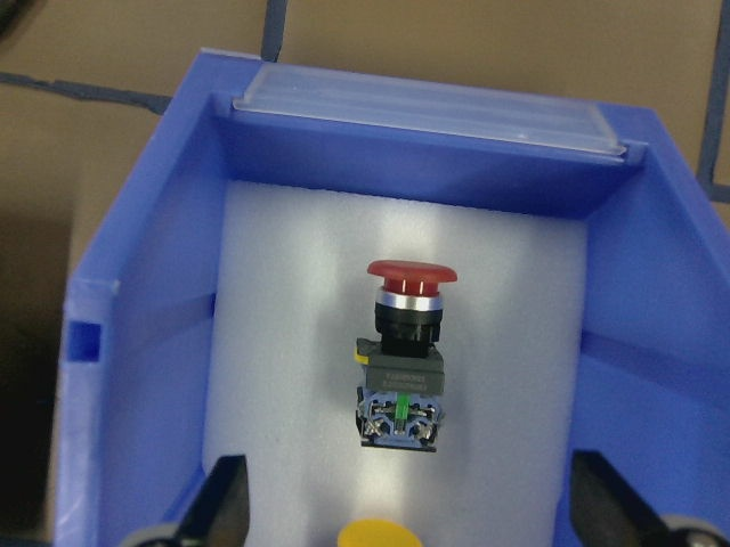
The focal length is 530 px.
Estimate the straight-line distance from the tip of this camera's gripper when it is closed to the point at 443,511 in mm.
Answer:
121

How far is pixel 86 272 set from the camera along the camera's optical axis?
13.9 centimetres

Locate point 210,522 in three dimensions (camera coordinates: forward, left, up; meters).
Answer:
(0.113, 0.033, -0.053)

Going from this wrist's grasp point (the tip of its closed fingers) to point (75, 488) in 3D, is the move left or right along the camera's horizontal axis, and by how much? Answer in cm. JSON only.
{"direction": "left", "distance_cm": 8.9}

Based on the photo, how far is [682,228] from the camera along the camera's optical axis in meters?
0.19

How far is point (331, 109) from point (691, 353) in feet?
0.53

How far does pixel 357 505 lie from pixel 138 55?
0.829ft

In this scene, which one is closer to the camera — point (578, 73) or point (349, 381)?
point (349, 381)

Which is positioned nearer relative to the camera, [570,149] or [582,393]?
[570,149]

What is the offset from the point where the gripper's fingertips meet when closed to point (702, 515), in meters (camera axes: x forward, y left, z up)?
(0.012, -0.098, -0.022)

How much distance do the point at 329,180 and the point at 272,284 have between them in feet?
0.18

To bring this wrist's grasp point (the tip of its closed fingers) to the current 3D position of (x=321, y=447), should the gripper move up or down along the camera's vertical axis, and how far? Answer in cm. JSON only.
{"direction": "down", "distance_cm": 2.7}

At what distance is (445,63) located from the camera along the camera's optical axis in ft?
0.91

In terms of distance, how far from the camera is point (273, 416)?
257 mm

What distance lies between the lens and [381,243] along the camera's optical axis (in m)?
0.26

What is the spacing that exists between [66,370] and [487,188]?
181 millimetres

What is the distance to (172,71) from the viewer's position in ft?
0.89

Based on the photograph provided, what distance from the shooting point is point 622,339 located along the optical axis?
227mm

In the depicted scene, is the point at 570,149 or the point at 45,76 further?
the point at 45,76

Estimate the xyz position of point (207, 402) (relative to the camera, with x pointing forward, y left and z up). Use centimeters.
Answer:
(25.6, 7.7, -6.2)

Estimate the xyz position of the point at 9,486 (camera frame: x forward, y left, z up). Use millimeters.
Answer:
(275, 187, -111)

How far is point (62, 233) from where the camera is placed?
0.894 feet

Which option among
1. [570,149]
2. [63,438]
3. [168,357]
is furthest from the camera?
[570,149]

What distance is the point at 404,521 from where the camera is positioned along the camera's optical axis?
0.26 m

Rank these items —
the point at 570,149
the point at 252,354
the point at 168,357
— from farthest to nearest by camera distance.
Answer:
the point at 252,354, the point at 570,149, the point at 168,357

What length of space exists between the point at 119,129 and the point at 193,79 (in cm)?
8.5

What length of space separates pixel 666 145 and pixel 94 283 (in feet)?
0.71
